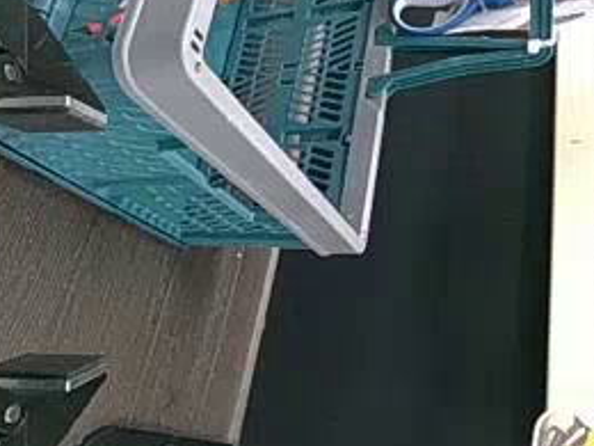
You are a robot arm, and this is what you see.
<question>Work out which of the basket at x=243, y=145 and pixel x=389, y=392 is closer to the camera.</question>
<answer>The basket at x=243, y=145 is nearer.</answer>
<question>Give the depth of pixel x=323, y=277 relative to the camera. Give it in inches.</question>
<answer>It's 17.3 inches away.</answer>
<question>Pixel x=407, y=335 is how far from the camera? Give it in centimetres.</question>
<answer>Somewhere near 38.9 centimetres.</answer>
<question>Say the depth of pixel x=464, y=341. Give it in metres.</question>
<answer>Looks like 0.370 metres.</answer>
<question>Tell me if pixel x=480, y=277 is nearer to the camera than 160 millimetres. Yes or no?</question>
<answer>no</answer>
